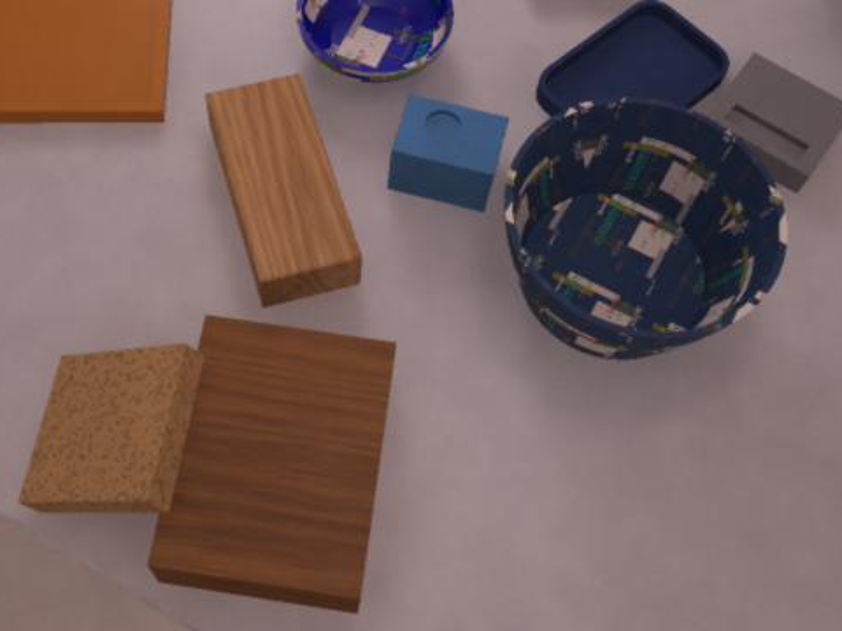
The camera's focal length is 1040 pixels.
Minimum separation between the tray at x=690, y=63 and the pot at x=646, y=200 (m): 0.02 meters
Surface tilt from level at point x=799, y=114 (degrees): 0°
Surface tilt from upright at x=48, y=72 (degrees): 90°
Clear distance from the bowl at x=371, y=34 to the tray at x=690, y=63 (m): 0.07 meters
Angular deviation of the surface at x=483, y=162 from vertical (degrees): 89°
